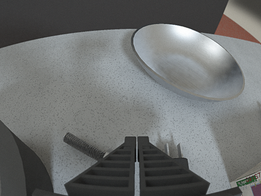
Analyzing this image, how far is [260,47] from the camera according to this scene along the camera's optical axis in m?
0.391

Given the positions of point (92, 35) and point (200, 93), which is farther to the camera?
point (92, 35)

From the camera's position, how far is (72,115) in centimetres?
14.4

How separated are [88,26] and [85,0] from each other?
0.099 m

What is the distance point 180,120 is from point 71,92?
124mm

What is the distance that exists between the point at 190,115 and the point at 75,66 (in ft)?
0.508

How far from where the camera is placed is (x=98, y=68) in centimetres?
19.2

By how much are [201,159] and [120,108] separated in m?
0.098

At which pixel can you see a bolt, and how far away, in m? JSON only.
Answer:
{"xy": [85, 147], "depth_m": 0.112}

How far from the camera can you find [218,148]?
138 mm

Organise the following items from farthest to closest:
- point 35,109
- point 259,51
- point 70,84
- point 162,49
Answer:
point 259,51 → point 162,49 → point 70,84 → point 35,109

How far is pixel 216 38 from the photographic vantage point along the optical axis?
32.3 centimetres

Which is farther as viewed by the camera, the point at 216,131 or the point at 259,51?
the point at 259,51

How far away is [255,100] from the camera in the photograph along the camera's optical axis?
19.7cm

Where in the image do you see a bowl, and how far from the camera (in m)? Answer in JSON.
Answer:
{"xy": [188, 62], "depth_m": 0.221}

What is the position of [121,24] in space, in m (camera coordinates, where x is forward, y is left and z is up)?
(0.517, 0.034, 0.271)

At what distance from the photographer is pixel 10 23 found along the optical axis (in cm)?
35.5

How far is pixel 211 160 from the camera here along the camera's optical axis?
12.9 centimetres

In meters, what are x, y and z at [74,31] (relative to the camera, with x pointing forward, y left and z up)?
(0.481, 0.199, 0.236)
